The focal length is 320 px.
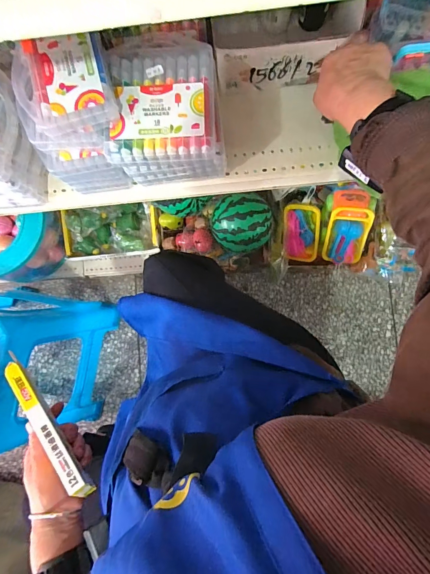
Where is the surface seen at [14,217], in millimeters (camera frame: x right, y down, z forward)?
(-530, -184, 847)

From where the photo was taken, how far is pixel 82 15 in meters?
0.213

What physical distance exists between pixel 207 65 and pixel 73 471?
0.521 m

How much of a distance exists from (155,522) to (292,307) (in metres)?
0.928

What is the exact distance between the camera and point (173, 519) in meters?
0.206

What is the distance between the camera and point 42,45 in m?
0.388

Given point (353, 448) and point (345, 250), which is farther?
point (345, 250)

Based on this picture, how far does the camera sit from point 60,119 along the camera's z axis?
0.386 meters

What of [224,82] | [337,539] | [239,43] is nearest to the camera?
[337,539]

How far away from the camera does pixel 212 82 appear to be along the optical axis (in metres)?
0.418

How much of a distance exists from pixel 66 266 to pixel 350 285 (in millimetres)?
910

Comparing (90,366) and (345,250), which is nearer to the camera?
(345,250)

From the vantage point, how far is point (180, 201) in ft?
2.545

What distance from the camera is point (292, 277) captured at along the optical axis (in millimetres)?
1084

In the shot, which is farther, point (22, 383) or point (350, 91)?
point (22, 383)

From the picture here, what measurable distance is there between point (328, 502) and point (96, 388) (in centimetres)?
104.3

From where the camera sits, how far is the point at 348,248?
786 mm

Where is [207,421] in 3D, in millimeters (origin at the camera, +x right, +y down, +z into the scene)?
(-7, 131, 311)

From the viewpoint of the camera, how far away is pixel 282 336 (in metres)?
0.523

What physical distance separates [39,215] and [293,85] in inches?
26.77

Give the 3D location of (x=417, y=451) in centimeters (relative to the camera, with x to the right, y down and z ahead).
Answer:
(10.2, 8.3, 16.2)

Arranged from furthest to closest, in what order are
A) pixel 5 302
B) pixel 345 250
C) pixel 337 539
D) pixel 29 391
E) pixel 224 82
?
pixel 5 302
pixel 345 250
pixel 224 82
pixel 29 391
pixel 337 539

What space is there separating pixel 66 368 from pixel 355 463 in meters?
1.111
